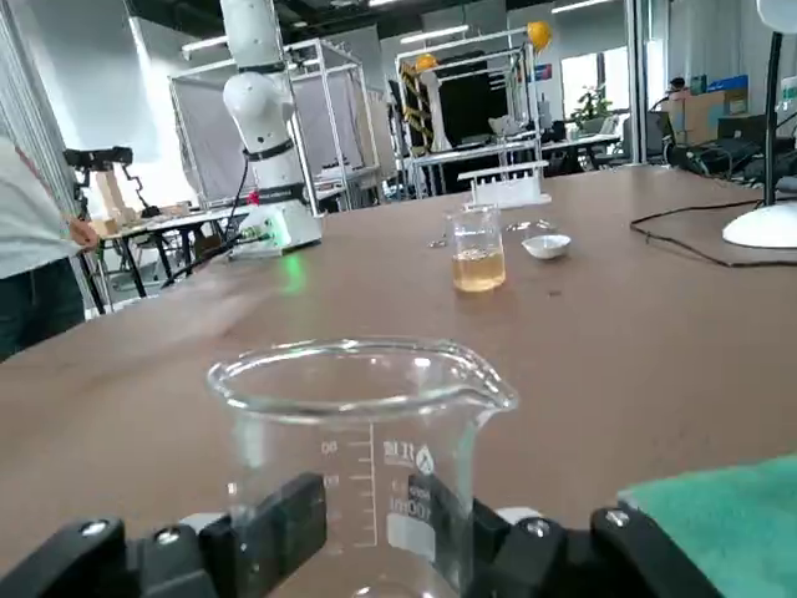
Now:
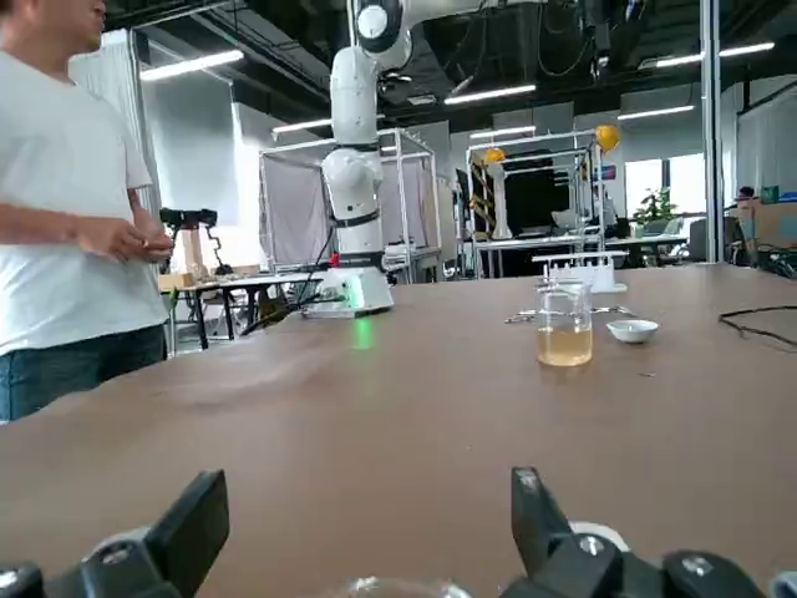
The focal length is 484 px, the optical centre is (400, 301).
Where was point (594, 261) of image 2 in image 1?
[520, 173]
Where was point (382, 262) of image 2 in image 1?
[305, 193]
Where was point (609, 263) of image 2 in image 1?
[534, 174]
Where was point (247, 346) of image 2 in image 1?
[166, 301]
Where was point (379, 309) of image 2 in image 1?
[307, 244]
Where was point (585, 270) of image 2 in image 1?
[510, 185]
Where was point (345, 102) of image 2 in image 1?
[239, 17]
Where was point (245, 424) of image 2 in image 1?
[158, 389]
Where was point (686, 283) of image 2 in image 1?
[607, 189]
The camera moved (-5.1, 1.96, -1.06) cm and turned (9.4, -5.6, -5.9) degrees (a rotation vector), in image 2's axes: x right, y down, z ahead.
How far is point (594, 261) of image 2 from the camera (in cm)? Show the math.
Match in image 1: (520, 173)
Lens distortion: small
With the camera's turn undone = (520, 173) rotated by (-9.4, 5.6, 5.9) degrees = (576, 268)
Shift in x = 576 - 594 = -18 px
Pixels from centre = 576 - 400 = 176 px
Depth = (focal length × move right - pixels from centre × move ahead) / shift = (484 × (-5.1) - 176 × (-1.06)) / (-18) = (-2468.4 - (-186.56)) / (-18) = -2281.84 / (-18) = 126.8 cm
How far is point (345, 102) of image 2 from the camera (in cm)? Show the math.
Match in image 1: (239, 17)
Lens distortion: small
With the camera's turn undone = (239, 17) rotated by (-9.4, 5.6, 5.9) degrees = (323, 109)
Shift in x = 323 - 345 = -22 px
Pixels from centre = 323 - 400 = -77 px
Depth = (focal length × move right - pixels from centre × move ahead) / shift = (484 × (-5.1) - (-77) × (-1.06)) / (-22) = (-2468.4 - 81.62) / (-22) = -2550.02 / (-22) = 115.9 cm
